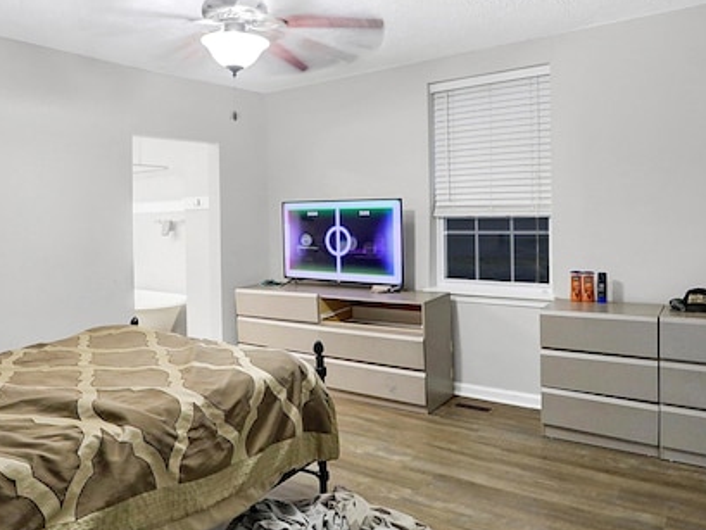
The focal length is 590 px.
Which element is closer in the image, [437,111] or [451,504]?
[451,504]

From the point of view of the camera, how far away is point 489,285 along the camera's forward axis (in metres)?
4.53

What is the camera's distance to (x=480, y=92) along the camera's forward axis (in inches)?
174

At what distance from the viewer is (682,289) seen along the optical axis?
3710mm

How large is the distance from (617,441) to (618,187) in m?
1.55

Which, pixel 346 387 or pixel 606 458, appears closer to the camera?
pixel 606 458

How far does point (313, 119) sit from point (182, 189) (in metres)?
1.48

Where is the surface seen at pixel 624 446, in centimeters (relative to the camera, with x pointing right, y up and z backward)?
(154, -103, -353)

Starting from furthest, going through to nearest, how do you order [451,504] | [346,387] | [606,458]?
[346,387] → [606,458] → [451,504]

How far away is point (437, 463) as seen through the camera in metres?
3.39

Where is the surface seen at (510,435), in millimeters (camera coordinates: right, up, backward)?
(967, -1056, -3794)

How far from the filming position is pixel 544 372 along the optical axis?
12.2ft

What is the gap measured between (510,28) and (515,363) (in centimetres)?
231

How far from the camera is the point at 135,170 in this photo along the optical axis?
5.98 m

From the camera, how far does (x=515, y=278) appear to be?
14.7 ft

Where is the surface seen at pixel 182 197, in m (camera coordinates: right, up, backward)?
(-1.67, 0.66, -5.60)

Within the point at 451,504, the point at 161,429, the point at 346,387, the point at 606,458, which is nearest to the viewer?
the point at 161,429

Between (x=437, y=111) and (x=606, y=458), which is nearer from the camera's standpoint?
(x=606, y=458)

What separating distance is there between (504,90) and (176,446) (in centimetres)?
344

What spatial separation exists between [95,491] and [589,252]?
332cm

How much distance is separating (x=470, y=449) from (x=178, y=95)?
3.46 meters

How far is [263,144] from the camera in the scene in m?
5.52

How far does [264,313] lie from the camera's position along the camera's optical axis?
194 inches
